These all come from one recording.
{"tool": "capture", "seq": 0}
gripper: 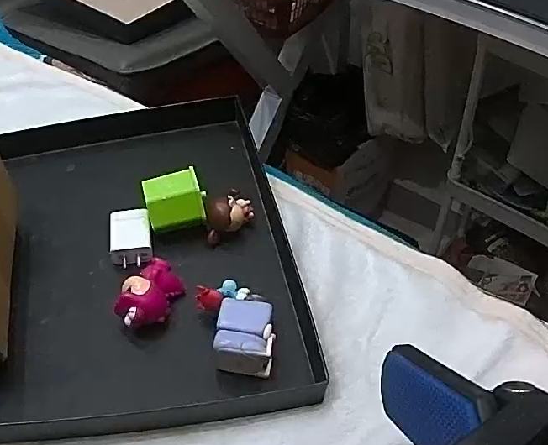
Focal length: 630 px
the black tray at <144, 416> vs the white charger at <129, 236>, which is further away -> The white charger
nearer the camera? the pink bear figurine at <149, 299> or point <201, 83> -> The pink bear figurine at <149, 299>
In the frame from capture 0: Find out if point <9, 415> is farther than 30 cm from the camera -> Yes
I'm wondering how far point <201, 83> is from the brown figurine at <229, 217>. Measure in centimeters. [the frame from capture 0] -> 50.7 cm
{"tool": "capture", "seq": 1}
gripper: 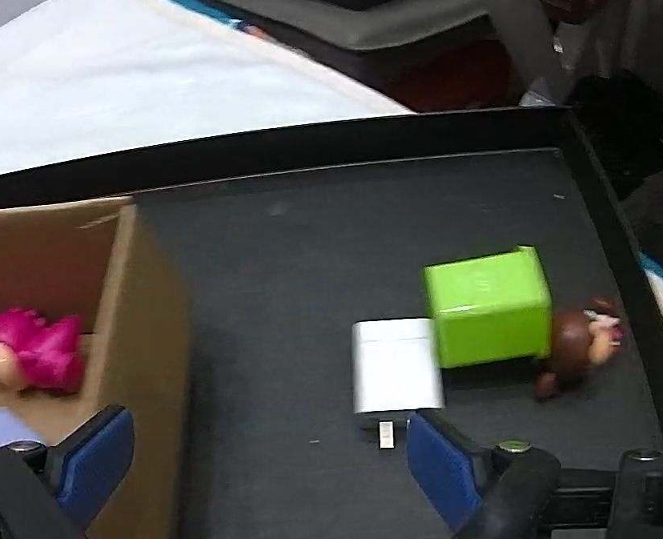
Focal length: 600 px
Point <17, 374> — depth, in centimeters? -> 26.3 cm
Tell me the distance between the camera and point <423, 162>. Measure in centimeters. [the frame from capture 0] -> 117.0 cm
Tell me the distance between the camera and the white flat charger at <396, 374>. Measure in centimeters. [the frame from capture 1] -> 26.4 cm
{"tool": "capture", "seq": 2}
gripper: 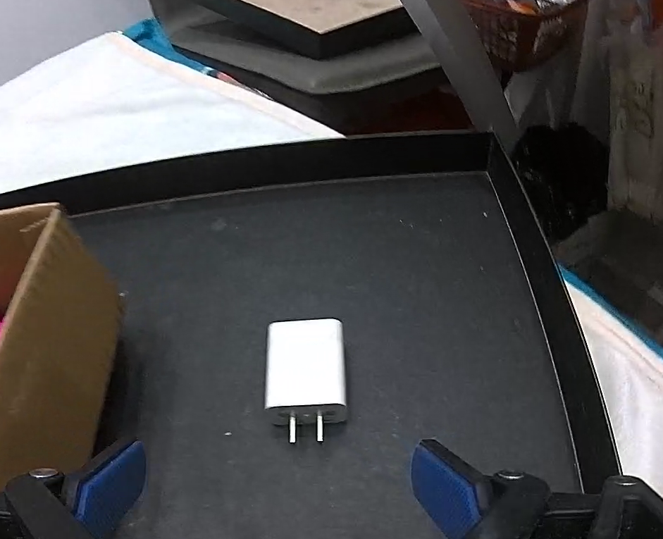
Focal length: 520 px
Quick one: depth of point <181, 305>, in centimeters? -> 29.4 cm
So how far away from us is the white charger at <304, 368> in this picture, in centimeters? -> 24.0 cm
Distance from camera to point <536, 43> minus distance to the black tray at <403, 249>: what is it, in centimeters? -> 18.6 cm
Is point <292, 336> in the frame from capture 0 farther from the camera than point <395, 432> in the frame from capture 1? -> Yes
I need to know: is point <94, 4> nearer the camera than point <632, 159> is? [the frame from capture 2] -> No
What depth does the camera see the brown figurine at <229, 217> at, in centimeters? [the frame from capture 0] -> 54.3 cm
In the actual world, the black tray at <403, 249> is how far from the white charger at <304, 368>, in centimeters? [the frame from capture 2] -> 10.7 cm
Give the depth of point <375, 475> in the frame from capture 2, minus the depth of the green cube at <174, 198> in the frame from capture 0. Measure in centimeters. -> -31.5 cm
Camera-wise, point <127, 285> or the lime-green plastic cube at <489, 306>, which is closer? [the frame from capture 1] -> Point <127, 285>
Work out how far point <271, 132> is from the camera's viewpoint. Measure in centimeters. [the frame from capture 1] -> 35.3 cm
